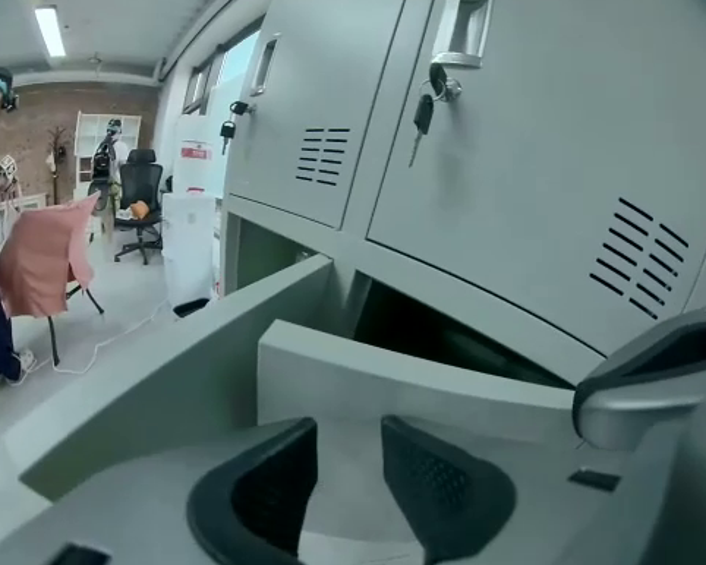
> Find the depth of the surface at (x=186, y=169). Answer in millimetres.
That's 1070mm.
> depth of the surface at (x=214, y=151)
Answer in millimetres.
It's roughly 1122mm from the lens.
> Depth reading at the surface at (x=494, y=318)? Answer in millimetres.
The surface at (x=494, y=318) sits about 149mm away.
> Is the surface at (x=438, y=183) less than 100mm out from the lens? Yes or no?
no
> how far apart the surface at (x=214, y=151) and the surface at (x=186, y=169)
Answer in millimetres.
Best guess: 197mm.
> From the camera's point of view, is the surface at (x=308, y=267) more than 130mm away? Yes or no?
yes
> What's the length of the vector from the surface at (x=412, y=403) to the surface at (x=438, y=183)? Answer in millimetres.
approx 154mm
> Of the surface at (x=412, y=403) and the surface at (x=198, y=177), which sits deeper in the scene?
Farther: the surface at (x=198, y=177)
